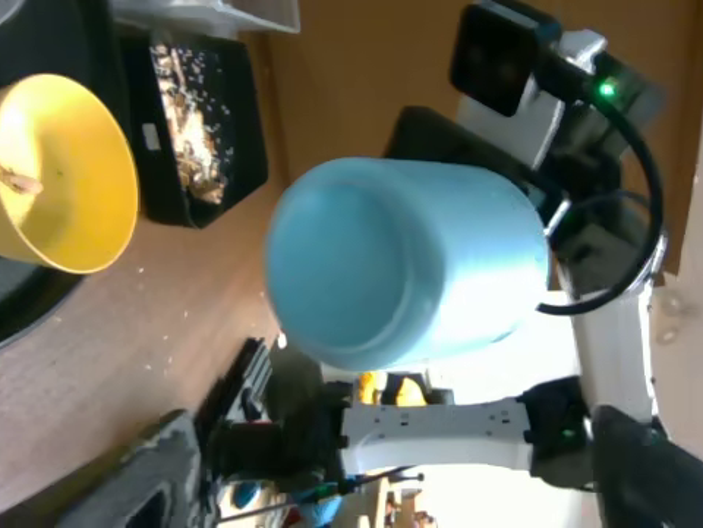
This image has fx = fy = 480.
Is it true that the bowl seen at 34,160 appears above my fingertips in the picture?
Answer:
Yes
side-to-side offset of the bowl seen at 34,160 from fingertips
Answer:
Left: 242 mm
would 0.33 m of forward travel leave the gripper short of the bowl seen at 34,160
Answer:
No
